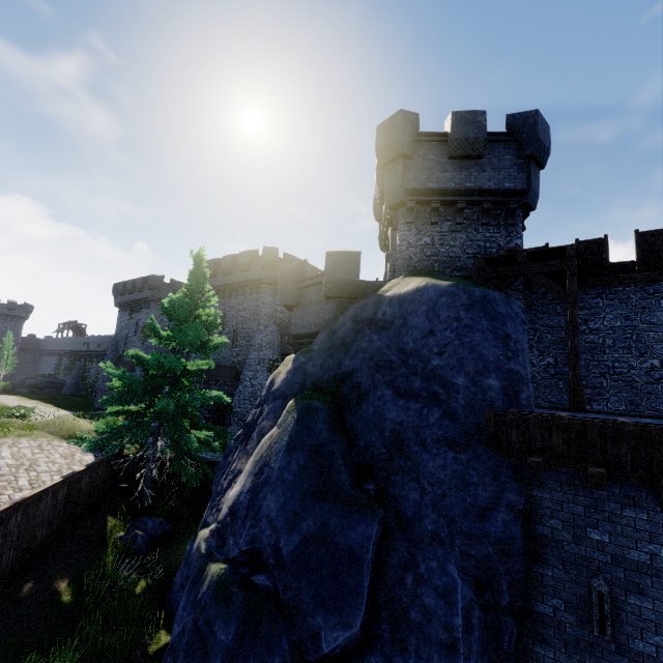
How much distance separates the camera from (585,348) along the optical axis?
41.3 ft

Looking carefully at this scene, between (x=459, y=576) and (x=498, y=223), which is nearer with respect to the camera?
(x=459, y=576)

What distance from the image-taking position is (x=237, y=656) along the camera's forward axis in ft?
21.0

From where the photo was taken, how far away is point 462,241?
13461 mm

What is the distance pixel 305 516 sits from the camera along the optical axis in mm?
7422

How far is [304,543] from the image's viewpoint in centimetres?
711

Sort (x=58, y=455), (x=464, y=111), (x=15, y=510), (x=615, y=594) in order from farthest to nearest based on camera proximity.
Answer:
1. (x=58, y=455)
2. (x=464, y=111)
3. (x=15, y=510)
4. (x=615, y=594)

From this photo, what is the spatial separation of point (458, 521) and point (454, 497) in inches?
18.0

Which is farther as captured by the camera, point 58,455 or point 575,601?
point 58,455

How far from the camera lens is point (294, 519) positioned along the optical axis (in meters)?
7.39

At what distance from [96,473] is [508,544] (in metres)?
12.9

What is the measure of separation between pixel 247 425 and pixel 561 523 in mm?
9449

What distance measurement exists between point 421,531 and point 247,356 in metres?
24.4

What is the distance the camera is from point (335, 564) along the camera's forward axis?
6.88 meters

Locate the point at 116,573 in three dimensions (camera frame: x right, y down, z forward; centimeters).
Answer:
(-603, 679, 930)

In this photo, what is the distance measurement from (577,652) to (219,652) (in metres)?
6.96

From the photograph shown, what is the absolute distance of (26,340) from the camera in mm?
71438

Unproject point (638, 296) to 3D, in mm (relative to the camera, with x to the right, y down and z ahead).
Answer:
(11075, -1251, 11953)

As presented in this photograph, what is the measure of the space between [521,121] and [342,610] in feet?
56.2

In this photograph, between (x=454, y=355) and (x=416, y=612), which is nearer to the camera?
(x=416, y=612)

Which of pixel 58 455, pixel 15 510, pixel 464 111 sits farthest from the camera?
pixel 58 455

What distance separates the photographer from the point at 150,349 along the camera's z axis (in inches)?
1574

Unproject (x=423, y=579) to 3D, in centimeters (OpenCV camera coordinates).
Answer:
(186, 503, 672)
